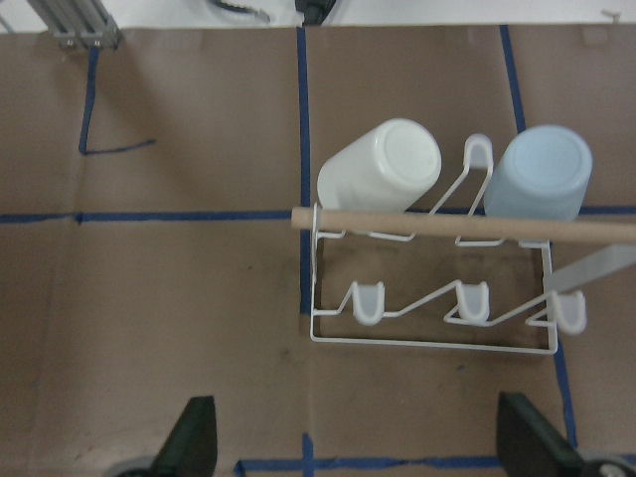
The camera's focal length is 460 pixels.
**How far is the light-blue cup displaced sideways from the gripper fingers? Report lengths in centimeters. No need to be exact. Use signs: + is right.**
14

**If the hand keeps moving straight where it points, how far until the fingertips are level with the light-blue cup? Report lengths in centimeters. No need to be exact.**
17

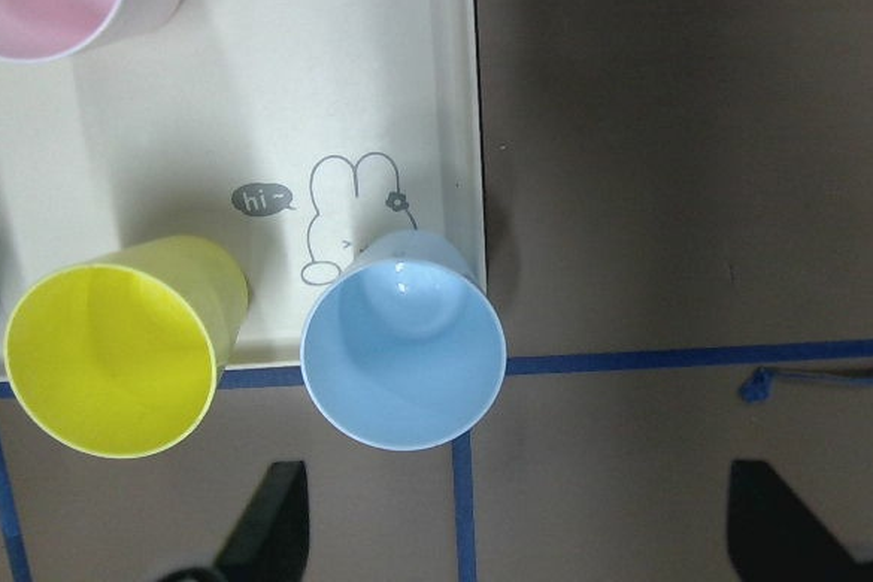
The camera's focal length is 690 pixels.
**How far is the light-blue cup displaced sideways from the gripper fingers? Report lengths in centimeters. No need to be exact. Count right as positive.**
-4

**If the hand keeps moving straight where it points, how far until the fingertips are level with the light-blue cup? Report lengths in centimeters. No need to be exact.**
16

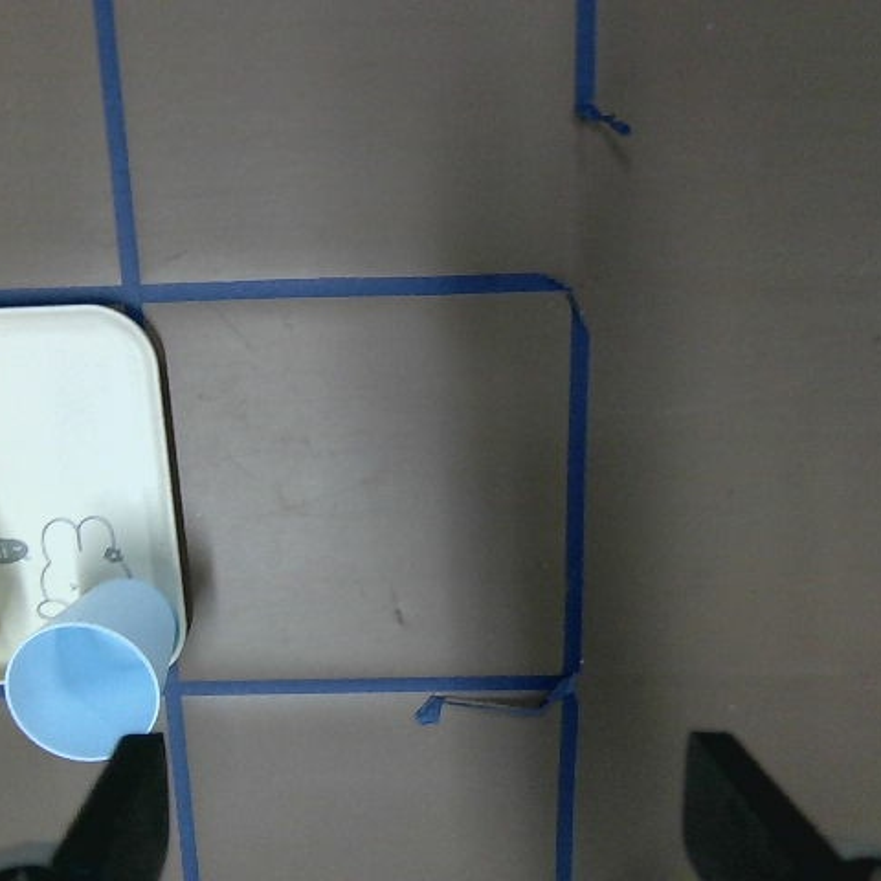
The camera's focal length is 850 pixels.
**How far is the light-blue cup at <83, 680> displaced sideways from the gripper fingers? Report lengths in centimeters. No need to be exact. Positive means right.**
-17

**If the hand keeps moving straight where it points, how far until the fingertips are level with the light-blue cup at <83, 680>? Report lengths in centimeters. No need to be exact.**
30

